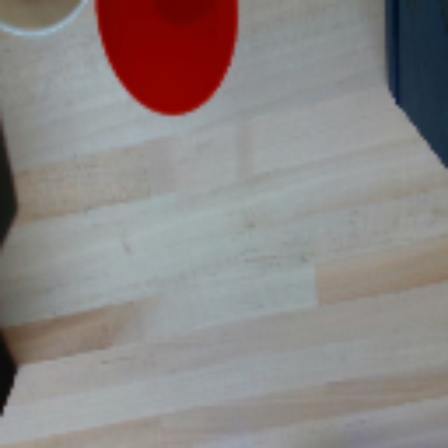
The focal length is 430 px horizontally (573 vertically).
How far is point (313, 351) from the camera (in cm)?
40.6
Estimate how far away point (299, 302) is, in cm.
38.5
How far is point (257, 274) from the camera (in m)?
0.374
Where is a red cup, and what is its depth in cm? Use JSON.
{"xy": [169, 50], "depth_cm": 26.5}
